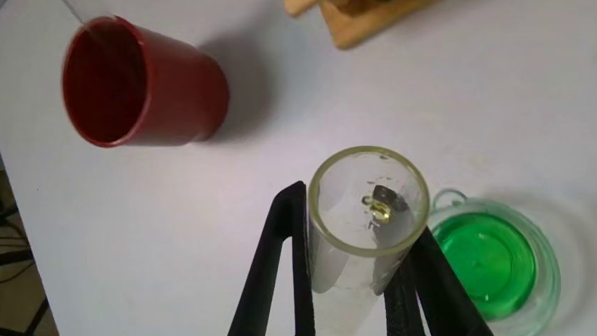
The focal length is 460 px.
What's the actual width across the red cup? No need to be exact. 0.07 m
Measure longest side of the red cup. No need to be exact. 0.11 m
